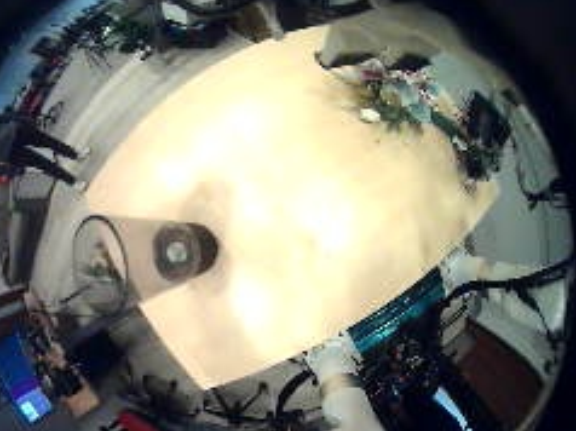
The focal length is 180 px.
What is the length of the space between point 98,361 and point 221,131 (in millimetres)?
2256

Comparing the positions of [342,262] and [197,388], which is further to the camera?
[197,388]

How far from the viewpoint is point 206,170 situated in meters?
0.393

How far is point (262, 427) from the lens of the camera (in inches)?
34.29

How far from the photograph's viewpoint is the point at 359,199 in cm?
39.6

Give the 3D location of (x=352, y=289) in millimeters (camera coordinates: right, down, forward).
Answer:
(148, 154, 374)

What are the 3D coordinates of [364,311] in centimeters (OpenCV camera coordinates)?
(18.5, 20.6, 36.9)

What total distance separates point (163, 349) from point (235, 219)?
59.44 inches

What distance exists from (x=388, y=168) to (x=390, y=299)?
0.974ft

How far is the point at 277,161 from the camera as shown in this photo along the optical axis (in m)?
0.400

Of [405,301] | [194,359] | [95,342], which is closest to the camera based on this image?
[194,359]

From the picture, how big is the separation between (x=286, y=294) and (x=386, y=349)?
394 millimetres

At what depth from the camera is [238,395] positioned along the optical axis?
95.3 cm

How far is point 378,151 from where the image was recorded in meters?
0.412

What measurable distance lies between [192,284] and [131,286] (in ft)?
0.885

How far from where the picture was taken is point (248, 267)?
14.64 inches

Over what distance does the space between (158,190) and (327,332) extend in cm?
53.9

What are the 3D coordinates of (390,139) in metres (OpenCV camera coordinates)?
(0.249, -0.195, 0.418)

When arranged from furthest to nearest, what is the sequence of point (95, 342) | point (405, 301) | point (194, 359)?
1. point (95, 342)
2. point (405, 301)
3. point (194, 359)

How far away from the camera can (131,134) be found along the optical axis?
401 millimetres

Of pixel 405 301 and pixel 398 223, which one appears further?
pixel 405 301

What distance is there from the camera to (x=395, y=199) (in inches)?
15.76
